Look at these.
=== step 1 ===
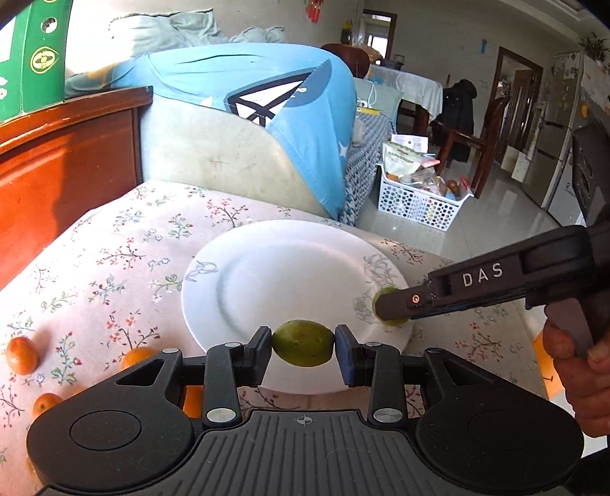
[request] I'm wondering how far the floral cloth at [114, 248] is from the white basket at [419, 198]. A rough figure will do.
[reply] 44 in
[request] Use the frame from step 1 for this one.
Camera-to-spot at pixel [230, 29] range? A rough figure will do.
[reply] 30 in
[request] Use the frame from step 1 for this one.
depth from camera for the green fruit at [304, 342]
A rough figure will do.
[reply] 5 in
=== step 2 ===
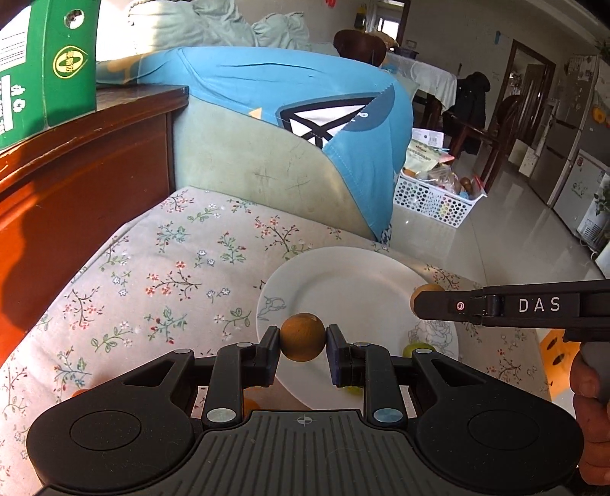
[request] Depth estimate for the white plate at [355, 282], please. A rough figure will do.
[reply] 12 in
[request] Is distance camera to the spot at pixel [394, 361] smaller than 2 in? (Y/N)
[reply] N
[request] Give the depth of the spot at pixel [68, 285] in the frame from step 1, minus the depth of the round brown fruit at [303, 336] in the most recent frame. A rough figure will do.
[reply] 3 in
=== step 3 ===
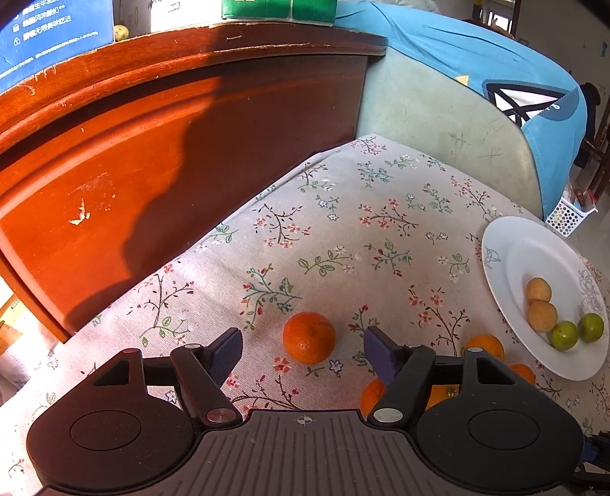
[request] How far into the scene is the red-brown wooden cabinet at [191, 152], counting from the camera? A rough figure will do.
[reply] 7 in
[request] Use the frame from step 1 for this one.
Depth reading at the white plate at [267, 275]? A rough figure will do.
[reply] 10 in
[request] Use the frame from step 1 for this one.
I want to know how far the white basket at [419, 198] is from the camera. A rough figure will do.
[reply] 44 in
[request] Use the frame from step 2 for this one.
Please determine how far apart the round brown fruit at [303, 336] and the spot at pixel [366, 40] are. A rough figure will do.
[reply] 80 in
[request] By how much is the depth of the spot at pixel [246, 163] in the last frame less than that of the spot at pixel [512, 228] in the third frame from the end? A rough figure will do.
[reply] 49 in
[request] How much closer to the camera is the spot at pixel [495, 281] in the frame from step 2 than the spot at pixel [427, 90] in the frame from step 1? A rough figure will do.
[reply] 34 in
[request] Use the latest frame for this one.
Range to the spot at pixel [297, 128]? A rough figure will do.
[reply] 11 in
